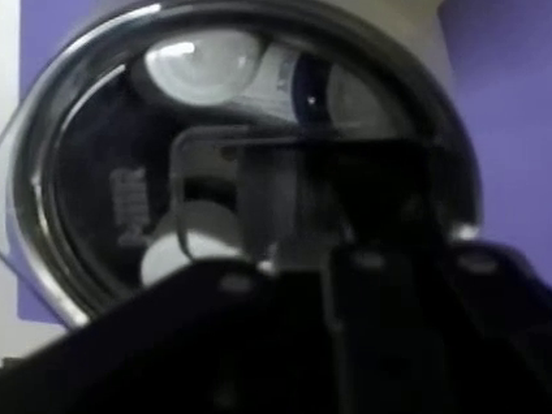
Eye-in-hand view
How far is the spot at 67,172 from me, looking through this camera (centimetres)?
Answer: 17.8 centimetres
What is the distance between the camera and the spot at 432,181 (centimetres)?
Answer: 16.7 centimetres
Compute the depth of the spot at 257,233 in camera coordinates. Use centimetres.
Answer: 17.7 centimetres
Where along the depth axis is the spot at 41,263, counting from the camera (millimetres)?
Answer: 183 millimetres
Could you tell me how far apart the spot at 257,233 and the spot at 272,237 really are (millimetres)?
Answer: 4 millimetres
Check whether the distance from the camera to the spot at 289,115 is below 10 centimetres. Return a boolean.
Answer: False
